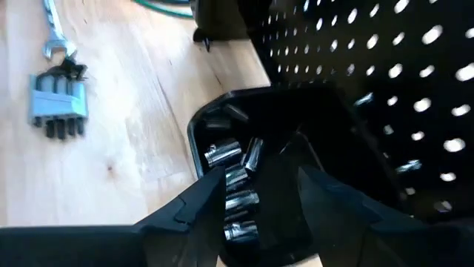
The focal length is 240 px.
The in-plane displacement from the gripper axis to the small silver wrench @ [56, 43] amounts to 8.3 inches to the left and 2.3 inches up.
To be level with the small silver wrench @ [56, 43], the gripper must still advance 7.0 inches.
